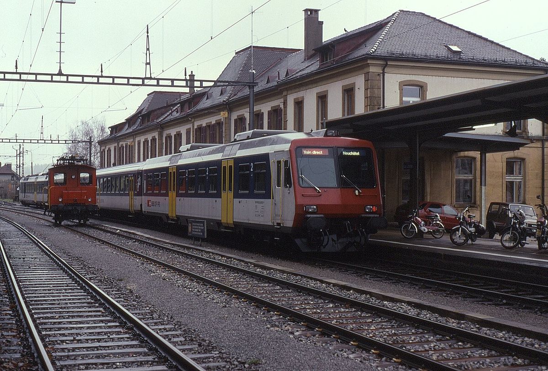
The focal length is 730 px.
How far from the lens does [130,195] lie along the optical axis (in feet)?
119

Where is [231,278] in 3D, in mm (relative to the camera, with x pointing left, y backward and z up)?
(857, -14734, -1886)

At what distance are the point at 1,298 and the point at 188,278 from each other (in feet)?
12.2

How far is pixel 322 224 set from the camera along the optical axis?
17.1 m

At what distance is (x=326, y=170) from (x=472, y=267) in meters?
4.13

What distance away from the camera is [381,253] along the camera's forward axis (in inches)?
781

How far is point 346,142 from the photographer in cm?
1814

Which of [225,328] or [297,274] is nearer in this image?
[225,328]

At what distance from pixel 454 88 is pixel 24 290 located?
24.9 meters

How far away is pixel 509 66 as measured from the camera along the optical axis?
1346 inches

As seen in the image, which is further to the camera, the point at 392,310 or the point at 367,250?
the point at 367,250

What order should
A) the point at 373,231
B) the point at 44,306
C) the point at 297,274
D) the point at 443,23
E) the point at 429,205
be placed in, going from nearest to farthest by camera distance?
1. the point at 44,306
2. the point at 297,274
3. the point at 373,231
4. the point at 429,205
5. the point at 443,23

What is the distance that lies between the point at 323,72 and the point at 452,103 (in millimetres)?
18623

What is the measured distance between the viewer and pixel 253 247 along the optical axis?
22.6 metres

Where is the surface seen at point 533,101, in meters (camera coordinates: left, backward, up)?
(-5.82, -16.28, 1.89)

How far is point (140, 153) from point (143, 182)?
38932mm

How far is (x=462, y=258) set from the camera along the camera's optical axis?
1684cm

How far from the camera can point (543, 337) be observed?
859 cm

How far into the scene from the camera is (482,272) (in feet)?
52.8

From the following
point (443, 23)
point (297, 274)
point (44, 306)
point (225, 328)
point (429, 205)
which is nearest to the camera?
point (225, 328)

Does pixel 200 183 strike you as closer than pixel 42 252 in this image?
No

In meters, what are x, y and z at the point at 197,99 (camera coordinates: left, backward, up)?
(6.00, -57.31, 6.76)

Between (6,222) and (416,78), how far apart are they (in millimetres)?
23009
